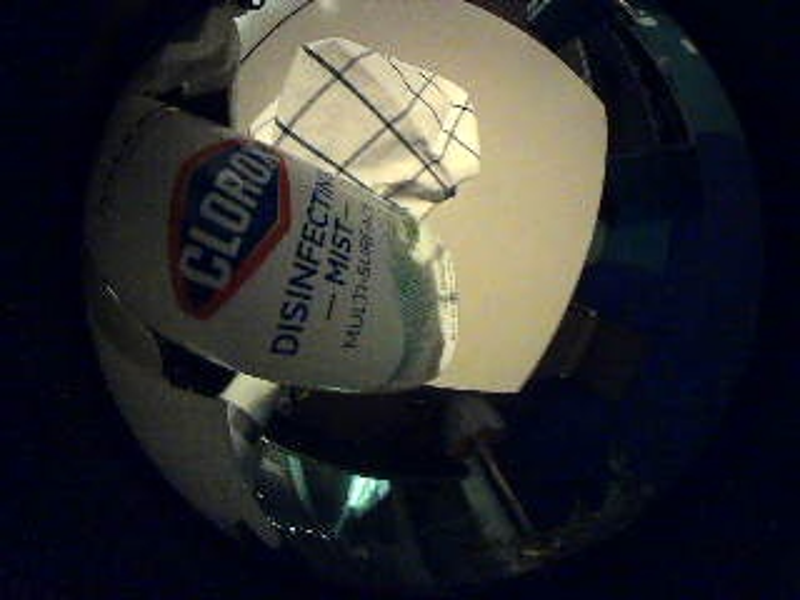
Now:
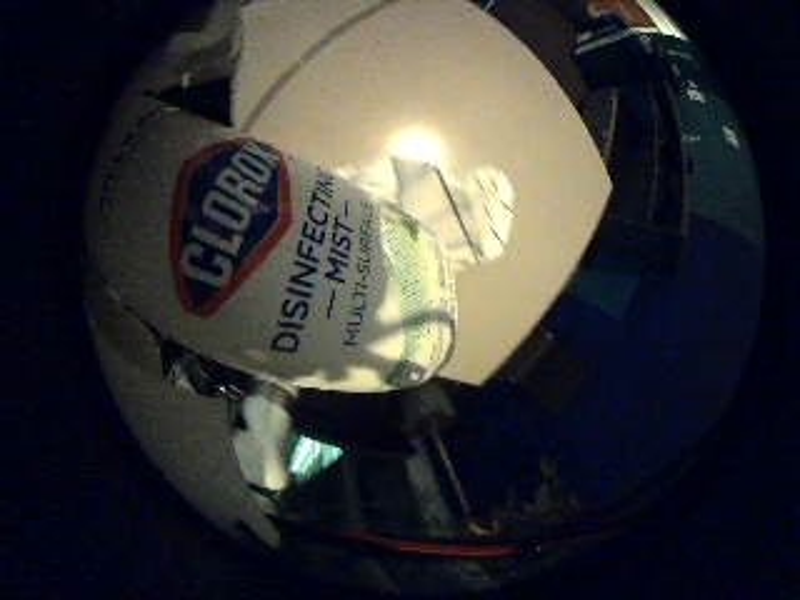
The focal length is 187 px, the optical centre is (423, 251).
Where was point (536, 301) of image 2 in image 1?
[566, 255]
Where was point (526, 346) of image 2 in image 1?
[568, 331]
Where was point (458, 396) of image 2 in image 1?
[502, 403]
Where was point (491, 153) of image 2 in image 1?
[435, 76]
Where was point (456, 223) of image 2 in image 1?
[353, 98]
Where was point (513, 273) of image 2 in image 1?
[520, 217]
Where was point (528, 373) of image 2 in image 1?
[578, 362]
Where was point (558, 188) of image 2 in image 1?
[541, 106]
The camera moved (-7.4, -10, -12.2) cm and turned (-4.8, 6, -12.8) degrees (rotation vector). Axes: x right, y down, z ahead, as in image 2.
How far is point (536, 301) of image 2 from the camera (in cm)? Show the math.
Match in image 1: (566, 255)
Lens distortion: too large to triangulate
Depth ~ 46.7 cm
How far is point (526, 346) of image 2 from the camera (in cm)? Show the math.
Match in image 1: (568, 331)
Lens distortion: too large to triangulate
Depth ~ 107.7 cm
